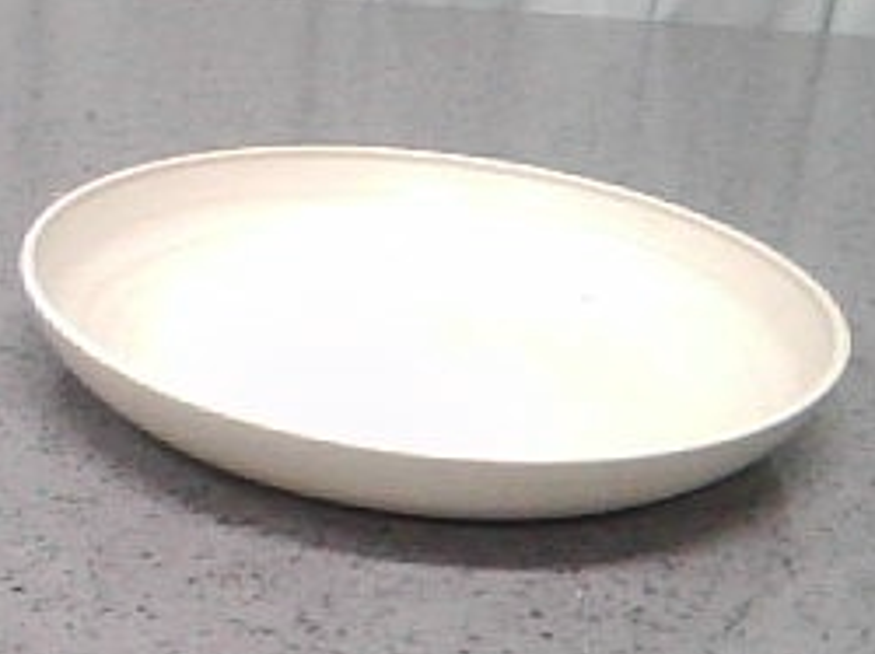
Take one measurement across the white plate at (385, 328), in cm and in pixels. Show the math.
Real size ≈ 18.5 cm
Edges: (28, 289), (835, 378)
Size in pixels = √((835 − 28)² + (378 − 289)²) = 812 px
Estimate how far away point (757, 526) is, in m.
0.38
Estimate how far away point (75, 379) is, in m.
0.42
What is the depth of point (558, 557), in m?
0.36
